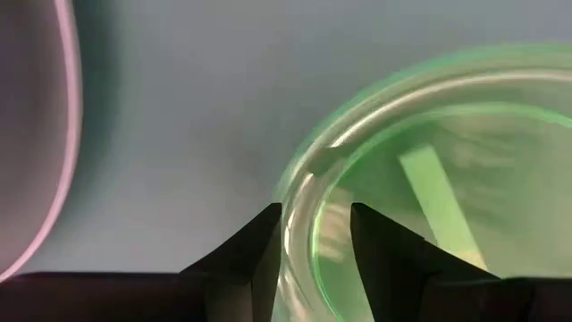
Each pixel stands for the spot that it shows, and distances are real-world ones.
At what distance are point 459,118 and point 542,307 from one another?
3.69 inches

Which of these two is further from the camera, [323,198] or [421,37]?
[323,198]

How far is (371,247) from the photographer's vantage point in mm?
84

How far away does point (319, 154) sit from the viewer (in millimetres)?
119

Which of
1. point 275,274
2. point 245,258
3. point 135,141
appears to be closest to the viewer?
point 245,258

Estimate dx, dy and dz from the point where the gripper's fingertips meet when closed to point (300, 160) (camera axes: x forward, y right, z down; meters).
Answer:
(0.010, -0.005, -0.020)

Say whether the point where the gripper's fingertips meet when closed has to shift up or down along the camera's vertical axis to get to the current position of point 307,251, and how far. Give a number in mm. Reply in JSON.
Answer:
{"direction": "down", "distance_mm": 22}

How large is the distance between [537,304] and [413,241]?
0.126ft

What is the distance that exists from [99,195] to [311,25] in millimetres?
113

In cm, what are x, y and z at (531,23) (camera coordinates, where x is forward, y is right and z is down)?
(10.0, 8.5, -4.9)

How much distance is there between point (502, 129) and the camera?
0.115m

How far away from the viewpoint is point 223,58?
4.13 inches

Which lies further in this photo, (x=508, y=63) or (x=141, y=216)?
(x=141, y=216)

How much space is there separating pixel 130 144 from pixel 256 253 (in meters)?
0.082

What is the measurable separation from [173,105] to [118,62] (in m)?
0.024

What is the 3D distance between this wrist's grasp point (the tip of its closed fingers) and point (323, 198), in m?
0.018

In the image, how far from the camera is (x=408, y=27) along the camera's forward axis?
0.331 feet

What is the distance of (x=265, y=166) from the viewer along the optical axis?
121 millimetres

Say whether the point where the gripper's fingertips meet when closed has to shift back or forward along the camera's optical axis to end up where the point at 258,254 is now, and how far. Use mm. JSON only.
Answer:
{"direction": "back", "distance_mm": 44}

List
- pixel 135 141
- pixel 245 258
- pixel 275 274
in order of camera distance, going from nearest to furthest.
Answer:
pixel 245 258 < pixel 275 274 < pixel 135 141

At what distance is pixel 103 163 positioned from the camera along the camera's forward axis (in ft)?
0.394

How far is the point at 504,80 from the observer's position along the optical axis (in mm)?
109

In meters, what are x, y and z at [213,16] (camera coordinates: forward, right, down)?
(0.100, -0.026, -0.051)

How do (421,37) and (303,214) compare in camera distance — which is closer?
(421,37)

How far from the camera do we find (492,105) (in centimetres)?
11.2

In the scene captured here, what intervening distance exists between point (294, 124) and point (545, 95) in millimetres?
97

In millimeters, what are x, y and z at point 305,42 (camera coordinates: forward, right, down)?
(103, 6, -43)
